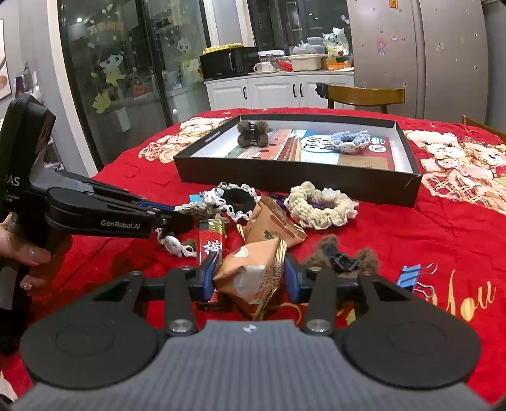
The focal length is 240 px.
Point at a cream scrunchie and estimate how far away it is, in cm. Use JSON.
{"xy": [308, 216], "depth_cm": 21.0}
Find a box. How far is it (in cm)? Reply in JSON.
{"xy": [387, 176], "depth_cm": 20.9}
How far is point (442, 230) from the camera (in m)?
0.176
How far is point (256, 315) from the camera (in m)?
0.123
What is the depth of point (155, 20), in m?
1.454
